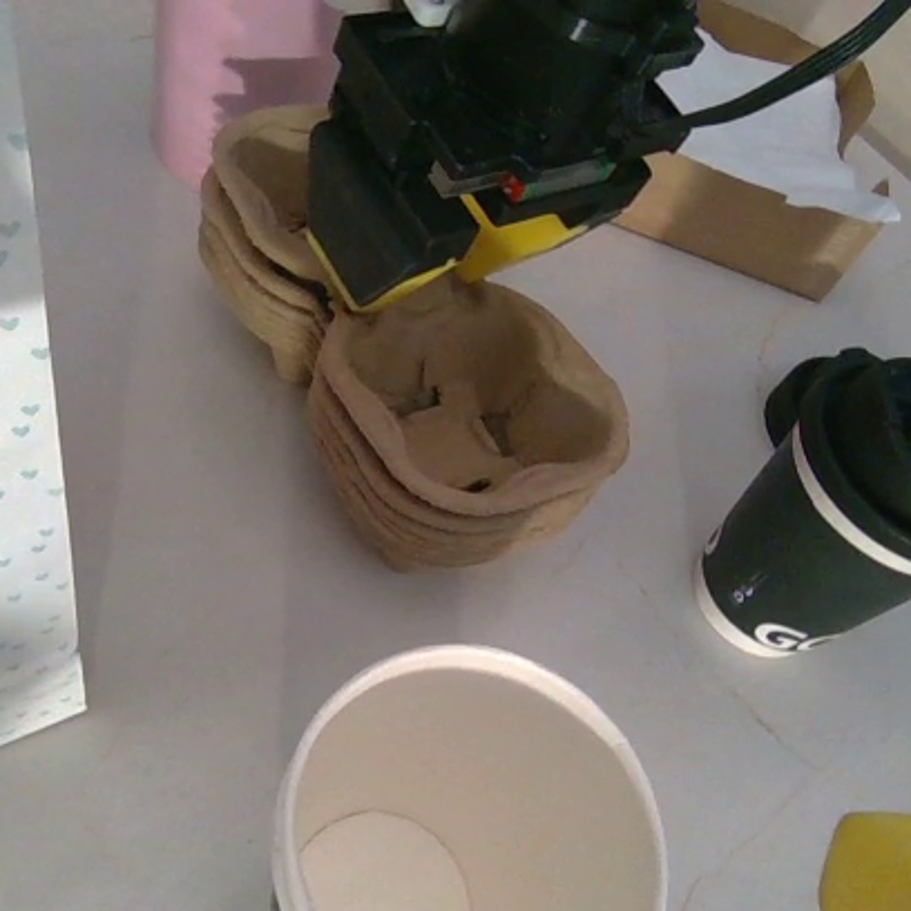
If I drag the coffee straight toward the lidless cup, which way does it move in the image, right or left? Answer: left
If the coffee were slid right in the camera's view with the gripper held still, would the two get closer? Answer: no
